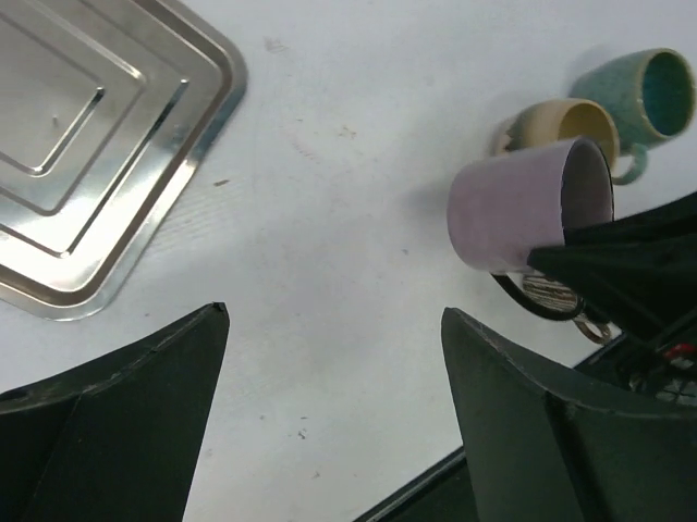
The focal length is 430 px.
Express the location of the pink mug relative to the camera as a 3D vector in cm, with the axes being x right, y down, z forward.
Answer:
10.5, -3.6, 27.0
